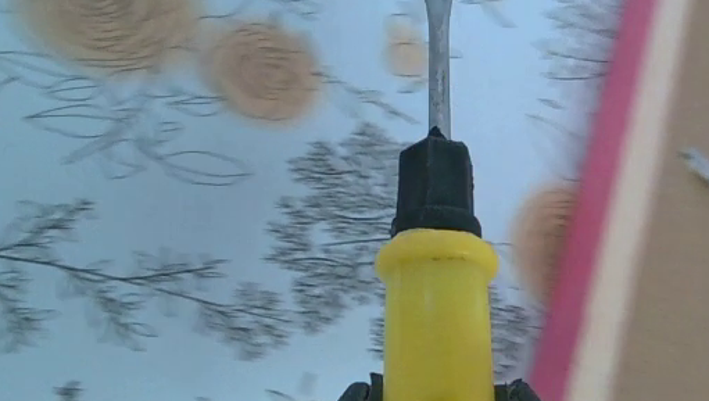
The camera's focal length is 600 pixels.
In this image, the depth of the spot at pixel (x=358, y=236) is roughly 16cm.
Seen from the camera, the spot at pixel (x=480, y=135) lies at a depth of 18cm.
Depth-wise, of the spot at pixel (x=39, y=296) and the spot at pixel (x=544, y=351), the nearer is the spot at pixel (x=39, y=296).
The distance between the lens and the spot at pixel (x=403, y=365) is 8cm.
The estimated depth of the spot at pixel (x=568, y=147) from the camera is 19cm.
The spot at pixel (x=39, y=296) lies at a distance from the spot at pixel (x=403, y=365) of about 9cm.
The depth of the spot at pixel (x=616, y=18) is 21cm.
